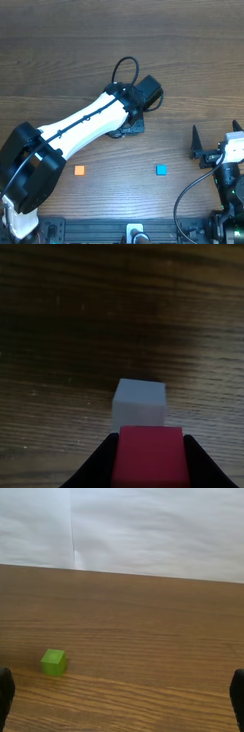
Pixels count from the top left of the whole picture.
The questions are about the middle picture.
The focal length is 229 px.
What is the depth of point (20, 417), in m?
0.142
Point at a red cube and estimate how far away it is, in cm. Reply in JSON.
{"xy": [149, 453], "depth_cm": 7.9}
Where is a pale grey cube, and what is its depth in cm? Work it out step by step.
Position in the image: (138, 401)
Edge pixels: (112, 404), (165, 407)
Apparent size = sqrt((165 - 112)^2 + (407 - 404)^2) = 53 px
Actual size: about 2.6 cm
Depth = focal length * actual size / apparent size = 229 * 2.6 / 53 = 11.2 cm
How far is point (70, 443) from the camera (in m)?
0.147
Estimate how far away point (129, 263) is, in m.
0.112
